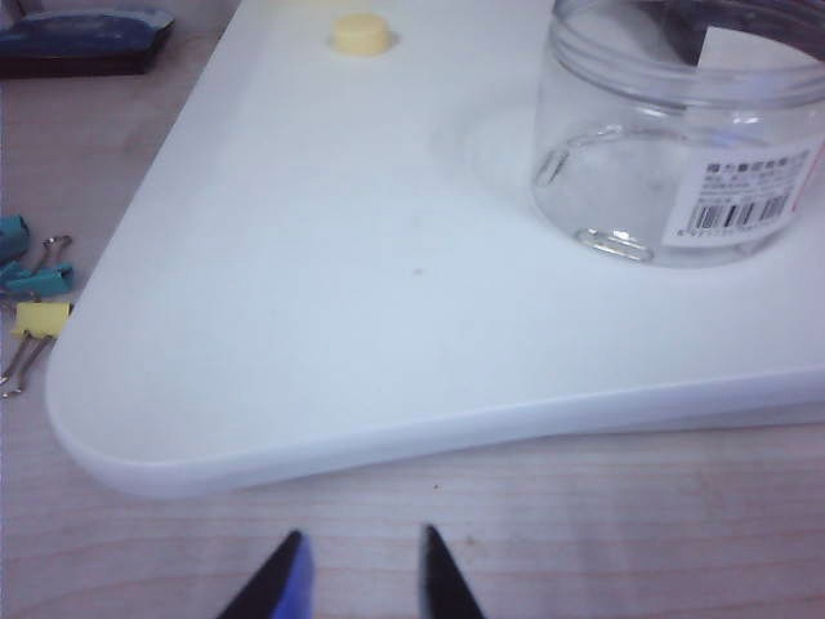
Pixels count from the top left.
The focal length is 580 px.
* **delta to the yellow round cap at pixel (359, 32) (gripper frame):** 3.0 cm left, then 5.6 cm up, then 30.3 cm forward.
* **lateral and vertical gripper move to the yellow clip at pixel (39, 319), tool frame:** 17.2 cm left, then 5.7 cm down.
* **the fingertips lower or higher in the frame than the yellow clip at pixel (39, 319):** Lower.
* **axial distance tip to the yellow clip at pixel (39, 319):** 17.2 cm.
